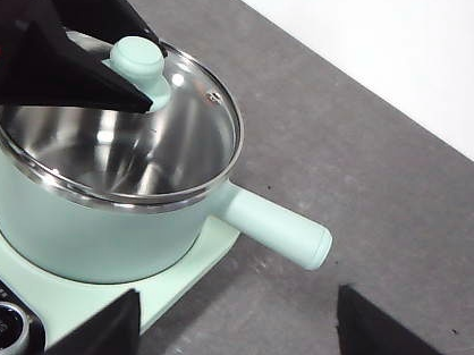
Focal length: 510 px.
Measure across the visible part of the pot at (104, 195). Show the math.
Actual size ≈ 15.1 cm
Edge pixels: (148, 41), (164, 268)
Size in pixels = √((164 − 148)² + (268 − 41)²) = 228 px
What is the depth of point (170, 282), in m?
0.36
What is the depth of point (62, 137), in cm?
36.3
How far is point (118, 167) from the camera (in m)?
0.38
